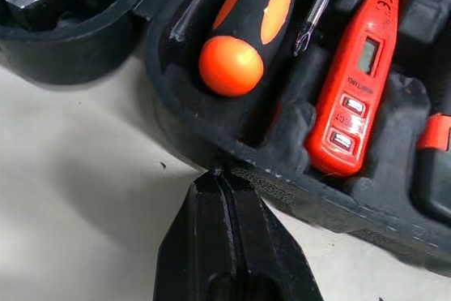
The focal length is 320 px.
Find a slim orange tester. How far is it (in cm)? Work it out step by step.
Position in the image: (358, 75)
Endpoints: (332, 63), (386, 79)
Apparent span = sqrt((386 - 332)^2 + (79 - 63)^2) = 56 px
Physical span ≈ 1.9 cm
Depth = focal length * physical span / apparent span = 320 * 1.9 / 56 = 10.9 cm
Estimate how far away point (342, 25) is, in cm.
11.9
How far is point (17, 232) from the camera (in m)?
0.097
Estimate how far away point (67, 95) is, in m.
0.111
